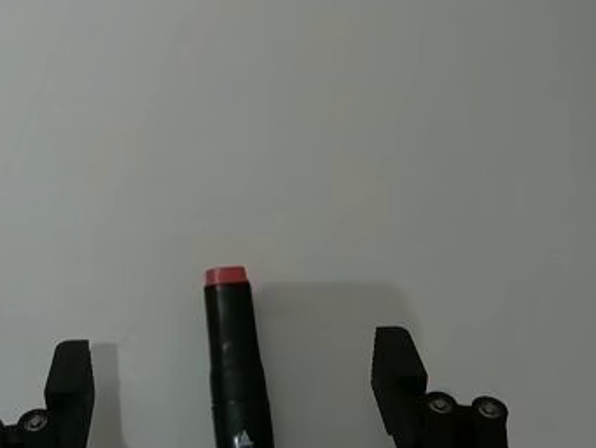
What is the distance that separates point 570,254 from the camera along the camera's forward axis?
9.60 inches

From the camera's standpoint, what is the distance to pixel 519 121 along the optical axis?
254mm

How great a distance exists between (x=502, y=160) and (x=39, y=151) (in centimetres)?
15.9

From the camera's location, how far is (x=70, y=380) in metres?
0.151

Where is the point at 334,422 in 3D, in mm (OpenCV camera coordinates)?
(10, 58, 214)

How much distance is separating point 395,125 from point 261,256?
6.8cm

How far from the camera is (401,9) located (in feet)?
0.845

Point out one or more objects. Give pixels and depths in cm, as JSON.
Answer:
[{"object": "pen", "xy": [229, 368], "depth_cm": 19.3}]

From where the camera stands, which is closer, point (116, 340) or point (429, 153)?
point (116, 340)

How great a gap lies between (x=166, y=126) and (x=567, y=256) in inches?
5.54

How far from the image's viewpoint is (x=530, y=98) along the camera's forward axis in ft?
0.844

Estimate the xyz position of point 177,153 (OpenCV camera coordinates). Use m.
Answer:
(-0.040, -0.024, 0.227)

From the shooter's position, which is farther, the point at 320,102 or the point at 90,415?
the point at 320,102

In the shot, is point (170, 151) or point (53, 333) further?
point (170, 151)

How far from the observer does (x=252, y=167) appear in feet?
0.756

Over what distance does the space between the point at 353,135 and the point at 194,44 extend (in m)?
0.065

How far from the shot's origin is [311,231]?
22.8 centimetres

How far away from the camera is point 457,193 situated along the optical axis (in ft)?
0.794
